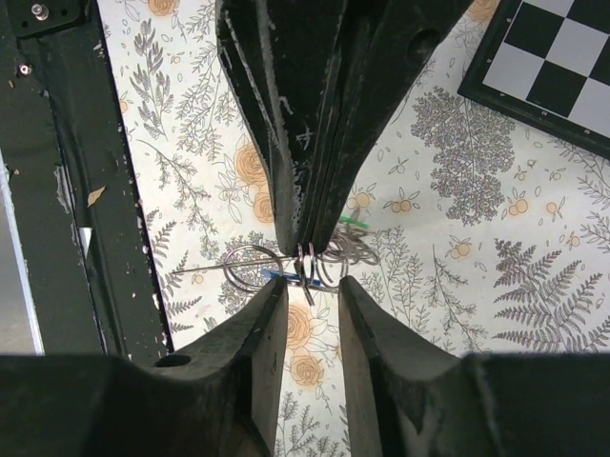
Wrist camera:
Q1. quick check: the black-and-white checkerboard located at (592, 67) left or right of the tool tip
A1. right

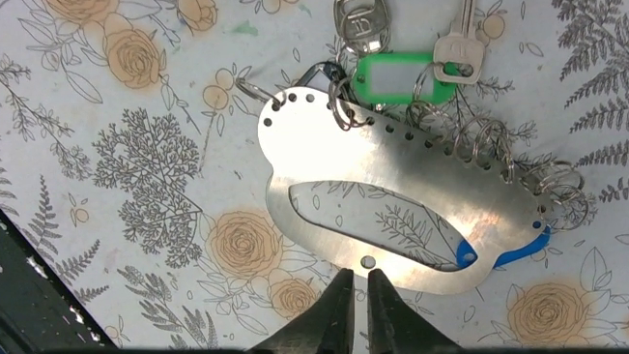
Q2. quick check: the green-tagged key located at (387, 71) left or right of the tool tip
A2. right

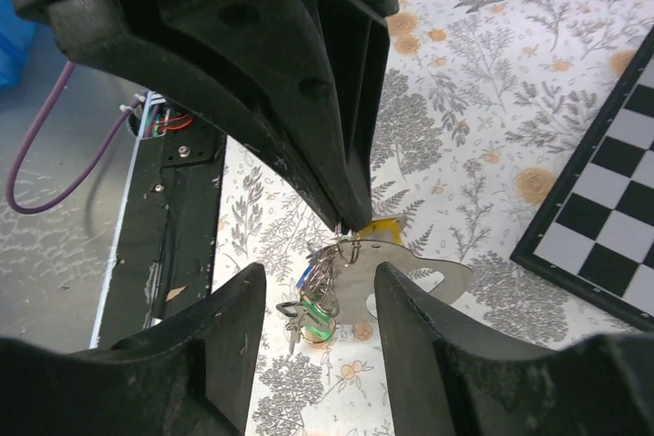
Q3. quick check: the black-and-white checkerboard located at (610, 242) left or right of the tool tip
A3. right

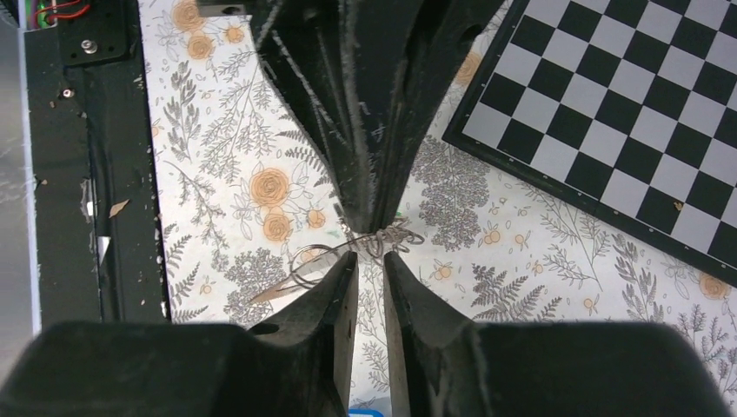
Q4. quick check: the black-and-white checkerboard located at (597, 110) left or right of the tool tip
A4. right

